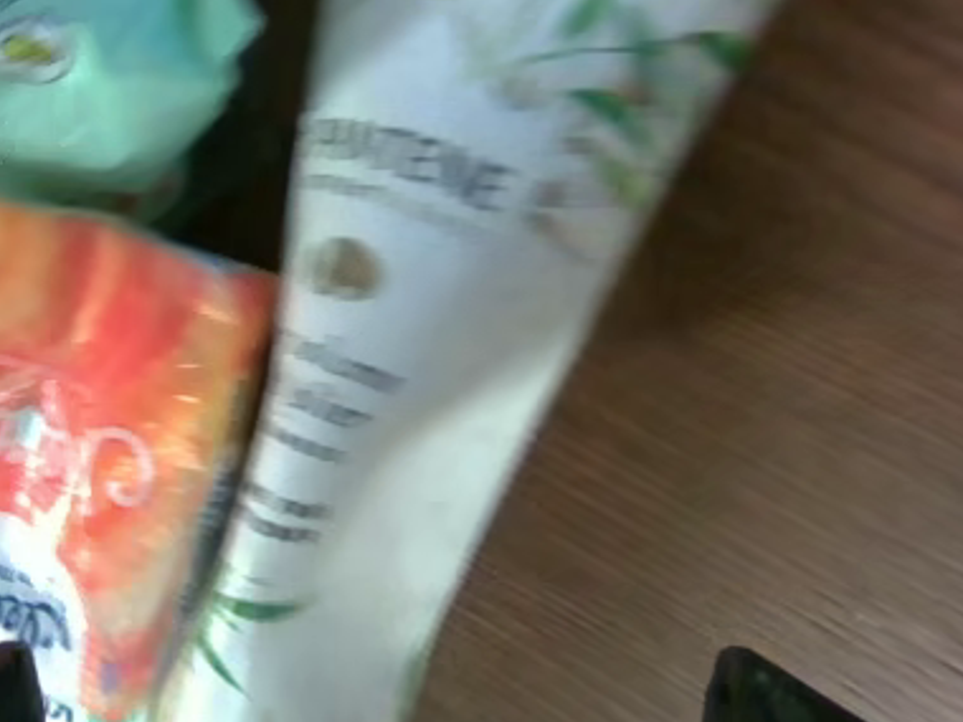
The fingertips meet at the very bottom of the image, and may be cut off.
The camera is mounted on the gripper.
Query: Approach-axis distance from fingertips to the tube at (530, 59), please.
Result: Approximately 4.0 cm.
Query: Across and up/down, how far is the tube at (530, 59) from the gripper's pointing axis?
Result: Right by 2.1 cm, up by 6.6 cm.
